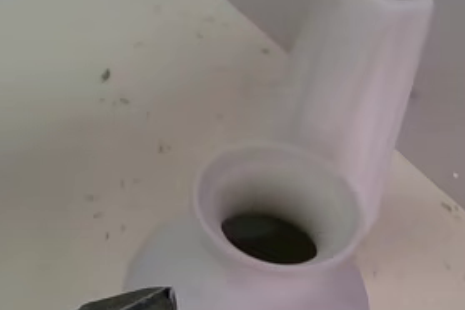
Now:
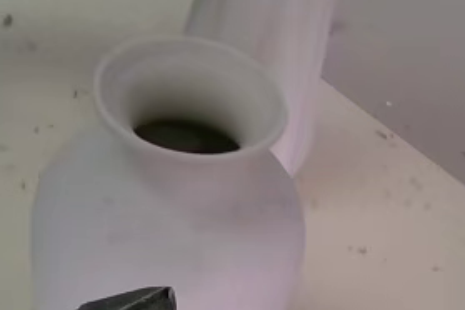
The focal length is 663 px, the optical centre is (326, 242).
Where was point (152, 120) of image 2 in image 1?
[238, 214]
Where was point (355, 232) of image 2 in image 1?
[413, 304]
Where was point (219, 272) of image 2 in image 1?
out of view
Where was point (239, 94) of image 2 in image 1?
[319, 199]
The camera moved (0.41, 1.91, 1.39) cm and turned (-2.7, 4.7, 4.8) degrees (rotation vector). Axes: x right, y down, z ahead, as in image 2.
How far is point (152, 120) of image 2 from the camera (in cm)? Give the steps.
Same point in image 1: (238, 214)
Lens distortion: small
With the camera's turn undone = (238, 214) rotated by (2.7, -4.7, -4.8) degrees = (178, 192)
Parallax in y = 192 - 120 = 72 px
Pixels from centre = 192 - 242 = -50 px
Depth = (focal length × move down - pixels from centre × move ahead) / parallax = (663 × 1.91 - (-50) × 1.39) / 72 = (1266.33 - (-69.5)) / 72 = 1335.83 / 72 = 18.6 cm
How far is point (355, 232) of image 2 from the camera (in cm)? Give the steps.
Same point in image 1: (413, 304)
Lens distortion: small
With the camera's turn undone = (413, 304) rotated by (2.7, -4.7, -4.8) degrees = (362, 267)
Parallax in y = 267 - 232 = 35 px
Pixels from centre = 267 - 242 = 25 px
Depth = (focal length × move down - pixels from centre × move ahead) / parallax = (663 × 1.91 - 25 × 1.39) / 35 = (1266.33 - 34.75) / 35 = 1231.58 / 35 = 35.2 cm
